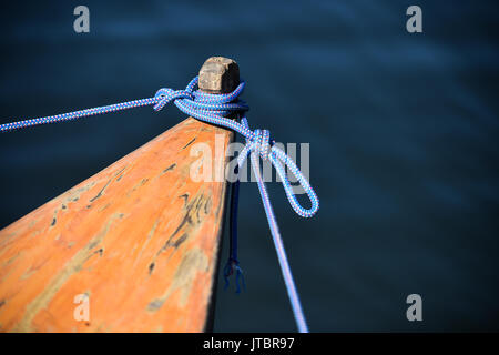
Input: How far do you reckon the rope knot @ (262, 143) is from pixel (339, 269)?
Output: 30.0 centimeters
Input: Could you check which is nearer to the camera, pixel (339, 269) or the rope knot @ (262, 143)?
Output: The rope knot @ (262, 143)
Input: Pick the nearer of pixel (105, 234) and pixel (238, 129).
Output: Pixel (105, 234)
